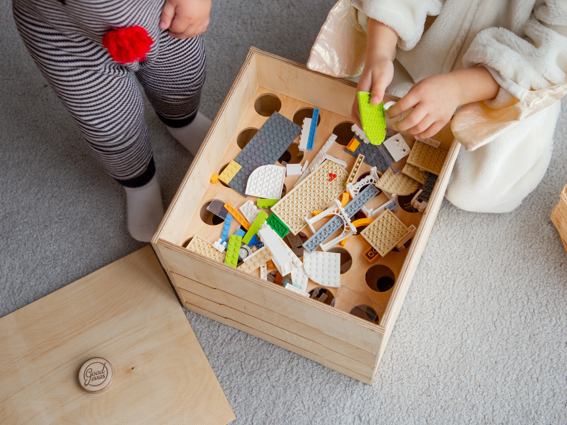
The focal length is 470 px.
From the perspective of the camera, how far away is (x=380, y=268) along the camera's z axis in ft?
2.74

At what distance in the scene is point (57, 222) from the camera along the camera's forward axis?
102 cm

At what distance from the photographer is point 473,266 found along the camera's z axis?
3.18ft

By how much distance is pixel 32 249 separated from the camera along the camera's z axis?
3.27ft

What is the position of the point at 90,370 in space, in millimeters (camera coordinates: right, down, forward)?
(-358, 294, 878)

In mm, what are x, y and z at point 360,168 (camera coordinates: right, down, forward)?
(130, -75, 800)

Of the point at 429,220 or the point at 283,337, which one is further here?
the point at 283,337

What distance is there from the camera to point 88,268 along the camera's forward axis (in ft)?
3.21

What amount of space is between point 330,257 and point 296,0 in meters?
0.78

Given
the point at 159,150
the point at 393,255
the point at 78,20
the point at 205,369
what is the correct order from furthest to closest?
the point at 159,150
the point at 205,369
the point at 393,255
the point at 78,20

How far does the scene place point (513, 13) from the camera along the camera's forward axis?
28.1 inches

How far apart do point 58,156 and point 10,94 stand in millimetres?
222

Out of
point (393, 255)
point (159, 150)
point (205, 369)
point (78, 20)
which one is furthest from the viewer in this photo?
point (159, 150)

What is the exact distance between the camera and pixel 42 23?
25.0 inches

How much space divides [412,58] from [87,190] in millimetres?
729

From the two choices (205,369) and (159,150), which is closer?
(205,369)

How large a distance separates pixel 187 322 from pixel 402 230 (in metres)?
0.46

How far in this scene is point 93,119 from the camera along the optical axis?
2.41 ft

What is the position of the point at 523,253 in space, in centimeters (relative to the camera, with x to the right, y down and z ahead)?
(50, 9, 98)

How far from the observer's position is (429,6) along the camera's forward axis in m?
0.76

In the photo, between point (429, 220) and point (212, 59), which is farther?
point (212, 59)

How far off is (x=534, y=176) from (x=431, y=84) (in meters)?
0.39

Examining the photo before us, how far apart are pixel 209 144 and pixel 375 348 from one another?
0.39 meters
